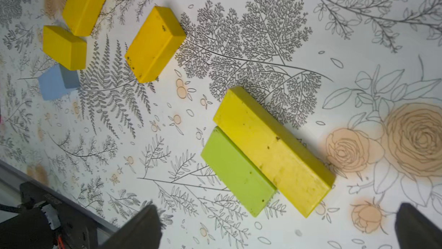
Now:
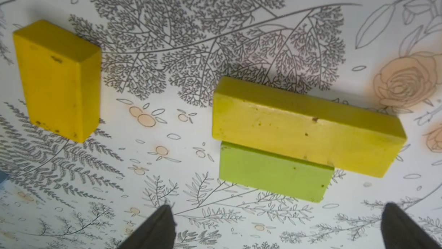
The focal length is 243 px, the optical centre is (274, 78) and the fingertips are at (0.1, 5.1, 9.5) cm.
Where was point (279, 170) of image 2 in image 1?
[240, 168]
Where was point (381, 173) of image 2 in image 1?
[307, 213]
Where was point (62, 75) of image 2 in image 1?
[159, 38]
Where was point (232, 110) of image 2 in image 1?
[233, 104]
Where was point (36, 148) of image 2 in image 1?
[110, 77]
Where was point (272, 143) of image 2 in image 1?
[245, 143]
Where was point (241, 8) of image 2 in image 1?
[268, 50]
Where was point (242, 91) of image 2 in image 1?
[245, 97]
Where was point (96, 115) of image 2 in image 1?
[157, 73]
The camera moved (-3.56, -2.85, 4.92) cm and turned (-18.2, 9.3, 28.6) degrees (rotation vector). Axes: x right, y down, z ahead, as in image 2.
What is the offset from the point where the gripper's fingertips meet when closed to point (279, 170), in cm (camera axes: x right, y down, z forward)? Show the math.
Match in image 1: (240, 168)
Lens distortion: small
Corrected for the turn = (240, 168) rotated by (18.2, -9.3, -28.6) degrees = (231, 105)
Parallax in y = 105 - 170 = -65 px
Pixels from centre = 105 - 78 = 27 px
Depth = (focal length × move down - pixels from centre × move ahead) / parallax = (243 × (-2.85) - 27 × 4.92) / (-65) = (-692.55 - 132.84) / (-65) = -825.39 / (-65) = 12.7 cm
Right of the camera ≈ 0.3 cm
Down from the camera ≈ 4.5 cm
Offset = (right, down, depth) - fingertips = (0.3, 4.5, 12.7) - (0.1, 5.1, 9.5) = (0.2, -0.6, 3.2) cm
Between the fingers? no
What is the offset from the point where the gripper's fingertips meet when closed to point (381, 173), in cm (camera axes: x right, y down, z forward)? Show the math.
Match in image 1: (307, 213)
Lens distortion: small
Corrected for the turn = (307, 213) rotated by (18.2, -9.3, -28.6) degrees = (303, 107)
Parallax in x = 303 - 381 = -78 px
Pixels from centre = 303 - 274 = 29 px
Depth = (focal length × move right - pixels from centre × move ahead) / parallax = (243 × (-3.56) - 29 × 4.92) / (-78) = (-865.08 - 142.68) / (-78) = -1007.76 / (-78) = 12.9 cm
Right of the camera ≈ 5.7 cm
Down from the camera ≈ 4.7 cm
Offset = (right, down, depth) - fingertips = (5.7, 4.7, 12.9) - (0.1, 5.1, 9.5) = (5.6, -0.4, 3.4) cm
Between the fingers? no
